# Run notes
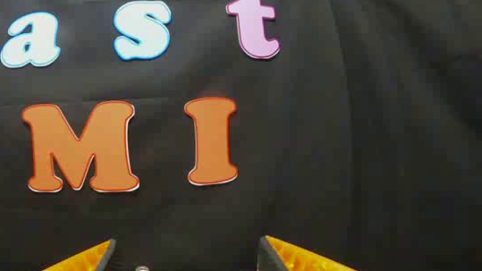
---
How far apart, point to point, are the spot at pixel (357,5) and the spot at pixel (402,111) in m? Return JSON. {"result_m": 0.536}
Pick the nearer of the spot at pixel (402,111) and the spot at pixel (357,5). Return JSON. {"result": "spot at pixel (402,111)"}
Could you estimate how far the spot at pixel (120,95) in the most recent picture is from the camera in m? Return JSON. {"result_m": 0.823}
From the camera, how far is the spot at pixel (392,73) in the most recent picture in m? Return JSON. {"result_m": 0.911}
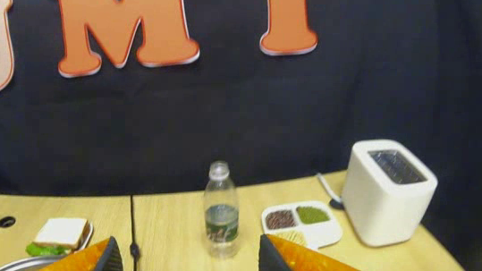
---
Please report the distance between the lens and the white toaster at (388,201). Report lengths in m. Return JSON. {"result_m": 0.455}
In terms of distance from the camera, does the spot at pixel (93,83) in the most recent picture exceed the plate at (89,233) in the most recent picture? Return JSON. {"result": true}
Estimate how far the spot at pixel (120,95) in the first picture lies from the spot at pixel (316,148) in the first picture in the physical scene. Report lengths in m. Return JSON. {"result_m": 0.721}
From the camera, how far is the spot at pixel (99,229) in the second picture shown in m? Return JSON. {"result_m": 0.569}
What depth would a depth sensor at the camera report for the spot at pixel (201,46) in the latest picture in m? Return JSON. {"result_m": 0.677}
